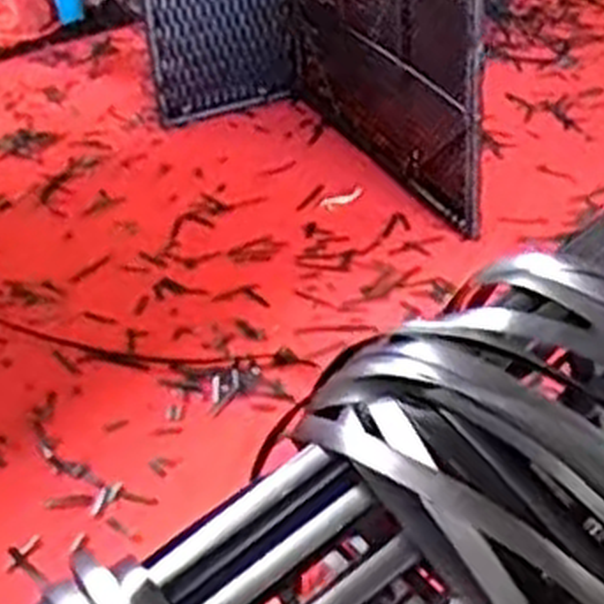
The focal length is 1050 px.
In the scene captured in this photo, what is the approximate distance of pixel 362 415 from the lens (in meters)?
0.35

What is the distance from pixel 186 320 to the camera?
1426mm

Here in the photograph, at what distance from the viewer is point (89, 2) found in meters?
2.31

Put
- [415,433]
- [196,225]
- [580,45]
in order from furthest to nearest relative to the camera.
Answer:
[580,45], [196,225], [415,433]

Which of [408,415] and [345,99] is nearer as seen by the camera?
[408,415]

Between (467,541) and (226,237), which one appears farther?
(226,237)

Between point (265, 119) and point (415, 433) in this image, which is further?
point (265, 119)

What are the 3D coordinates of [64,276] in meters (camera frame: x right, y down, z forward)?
(-0.334, -0.037, 1.487)

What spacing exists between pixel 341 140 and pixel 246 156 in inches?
6.76

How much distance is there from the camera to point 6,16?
7.092 ft

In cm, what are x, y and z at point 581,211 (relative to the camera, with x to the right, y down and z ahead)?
(42.8, -13.9, 159.6)

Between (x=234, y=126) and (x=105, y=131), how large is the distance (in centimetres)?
23.4

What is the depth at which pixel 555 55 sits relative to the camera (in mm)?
2040

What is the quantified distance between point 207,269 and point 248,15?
570 millimetres

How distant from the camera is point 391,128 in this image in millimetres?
1717

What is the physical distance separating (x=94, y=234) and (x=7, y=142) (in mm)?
352

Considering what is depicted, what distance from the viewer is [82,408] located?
1288mm

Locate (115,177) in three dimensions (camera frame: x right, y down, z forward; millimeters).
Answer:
(-308, -207, 1735)

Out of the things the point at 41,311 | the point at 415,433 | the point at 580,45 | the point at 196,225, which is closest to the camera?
the point at 415,433

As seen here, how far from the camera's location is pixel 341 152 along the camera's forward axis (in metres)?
1.76

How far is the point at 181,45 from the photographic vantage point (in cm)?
180.9

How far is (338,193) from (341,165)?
0.07 m

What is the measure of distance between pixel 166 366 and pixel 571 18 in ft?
4.31
